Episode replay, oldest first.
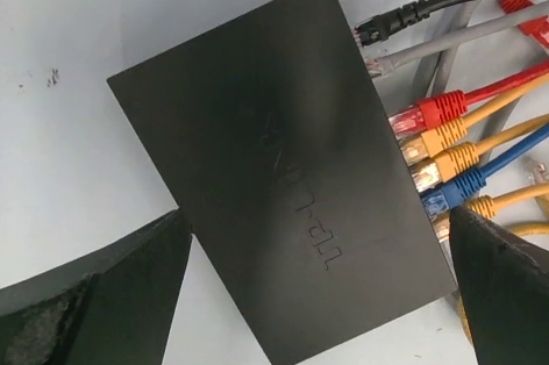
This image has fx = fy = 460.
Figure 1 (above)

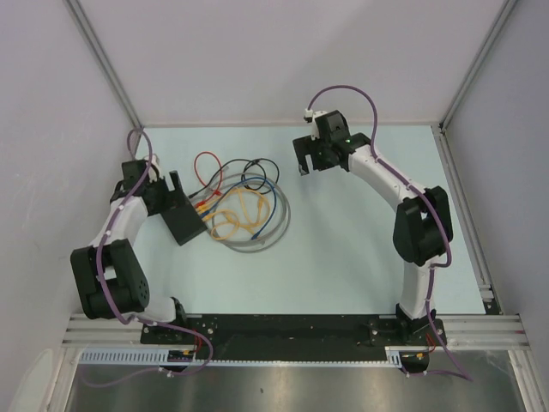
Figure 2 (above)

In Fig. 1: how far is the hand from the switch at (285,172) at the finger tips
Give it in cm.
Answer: It measures 4.7 cm.
